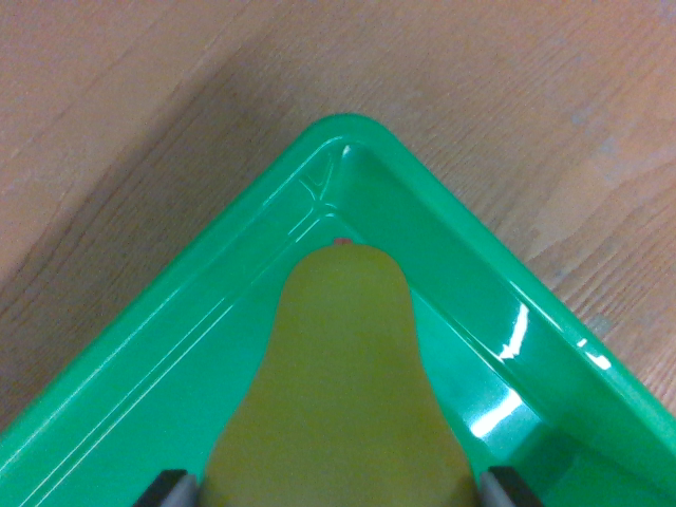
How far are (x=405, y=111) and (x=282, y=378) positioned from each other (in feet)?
0.930

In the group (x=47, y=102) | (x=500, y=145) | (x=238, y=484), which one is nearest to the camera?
(x=238, y=484)

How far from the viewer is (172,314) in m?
0.284

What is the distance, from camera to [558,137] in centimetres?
40.1

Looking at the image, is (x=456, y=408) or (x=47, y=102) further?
(x=456, y=408)

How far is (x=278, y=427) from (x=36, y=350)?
0.993 feet

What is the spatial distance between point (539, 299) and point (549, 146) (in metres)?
0.162

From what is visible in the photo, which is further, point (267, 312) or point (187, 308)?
point (267, 312)

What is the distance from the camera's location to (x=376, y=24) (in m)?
0.384

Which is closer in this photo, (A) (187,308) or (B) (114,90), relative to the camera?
(A) (187,308)

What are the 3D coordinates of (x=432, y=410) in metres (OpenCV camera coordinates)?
(0.019, 0.031, 0.135)

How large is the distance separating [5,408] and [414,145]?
28.6cm

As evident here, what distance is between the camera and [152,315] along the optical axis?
0.837 ft

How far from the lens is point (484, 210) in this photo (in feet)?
1.312

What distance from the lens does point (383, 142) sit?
0.852ft

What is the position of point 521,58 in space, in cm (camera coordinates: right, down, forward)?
(10.8, -12.3, 39.4)

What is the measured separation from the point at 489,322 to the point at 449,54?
0.164 metres

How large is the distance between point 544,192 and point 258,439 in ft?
1.057

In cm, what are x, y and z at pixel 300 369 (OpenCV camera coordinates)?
(-0.9, 2.3, 13.5)

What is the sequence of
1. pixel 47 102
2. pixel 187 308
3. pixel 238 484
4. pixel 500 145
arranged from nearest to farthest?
pixel 238 484 < pixel 187 308 < pixel 47 102 < pixel 500 145

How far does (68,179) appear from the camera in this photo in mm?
372

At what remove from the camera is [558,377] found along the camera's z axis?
0.331m

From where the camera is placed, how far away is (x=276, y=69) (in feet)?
1.244
